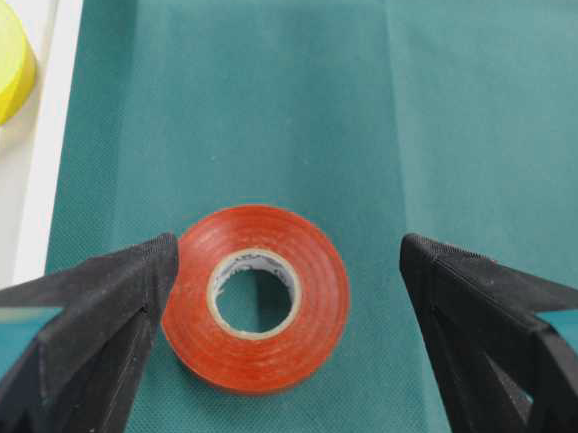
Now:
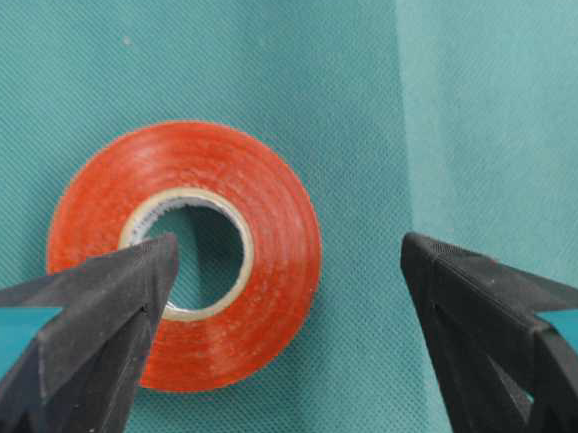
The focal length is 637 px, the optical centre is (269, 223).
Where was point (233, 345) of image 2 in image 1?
[286, 358]
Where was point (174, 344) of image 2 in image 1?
[244, 355]
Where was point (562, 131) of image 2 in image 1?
[519, 228]
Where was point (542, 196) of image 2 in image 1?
hidden
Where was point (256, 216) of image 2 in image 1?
[304, 269]
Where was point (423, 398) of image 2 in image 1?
[424, 417]
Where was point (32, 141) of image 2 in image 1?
[144, 221]
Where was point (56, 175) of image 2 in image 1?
hidden
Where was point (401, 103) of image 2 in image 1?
[404, 205]
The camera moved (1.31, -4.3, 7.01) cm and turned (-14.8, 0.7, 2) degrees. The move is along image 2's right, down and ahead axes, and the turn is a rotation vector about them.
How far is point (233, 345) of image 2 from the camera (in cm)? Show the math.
Same point in image 1: (286, 358)
Lens distortion: small
With the camera's turn undone = (286, 358) rotated by (14.8, -0.7, -2) degrees = (280, 191)
Shift in y = 191 - 345 = -154 px
Pixels from centre = 191 - 223 = -32 px
Depth = (focal length · move down - pixels from centre · move ahead) / shift = (637 · (-4.3) - (-32) · 7.01) / (-154) = (-2739.1 - (-224.32)) / (-154) = -2514.78 / (-154) = 16.3 cm
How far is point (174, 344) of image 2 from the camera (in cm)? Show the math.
Same point in image 1: (244, 355)
Lens distortion: small
With the camera's turn undone = (244, 355) rotated by (14.8, -0.7, -2) degrees = (238, 190)
Shift in y = 190 - 344 = -154 px
Pixels from centre = 190 - 223 = -33 px
Depth = (focal length · move down - pixels from centre · move ahead) / shift = (637 · (-4.3) - (-33) · 7.01) / (-154) = (-2739.1 - (-231.33)) / (-154) = -2507.77 / (-154) = 16.3 cm
